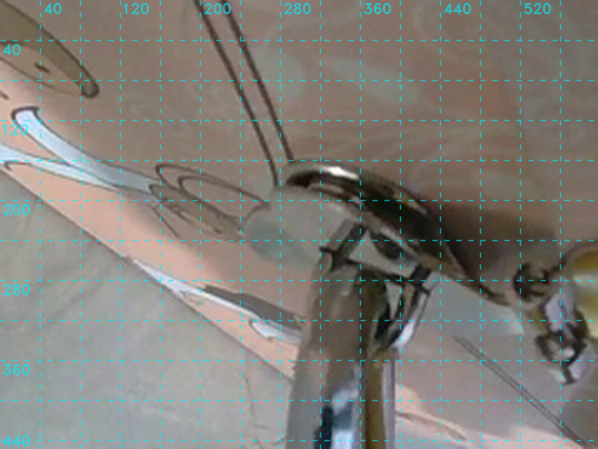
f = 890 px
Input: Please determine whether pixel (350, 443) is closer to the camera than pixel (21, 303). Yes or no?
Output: yes
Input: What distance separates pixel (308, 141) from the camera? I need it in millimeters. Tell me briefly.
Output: Somewhere near 63 millimeters.
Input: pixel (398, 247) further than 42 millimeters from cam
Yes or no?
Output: yes
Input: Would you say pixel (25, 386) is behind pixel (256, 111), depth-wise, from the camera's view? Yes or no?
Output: yes
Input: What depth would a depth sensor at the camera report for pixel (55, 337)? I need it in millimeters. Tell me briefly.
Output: Depth: 118 millimeters.
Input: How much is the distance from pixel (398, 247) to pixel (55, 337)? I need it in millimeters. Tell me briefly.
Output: roughly 67 millimeters
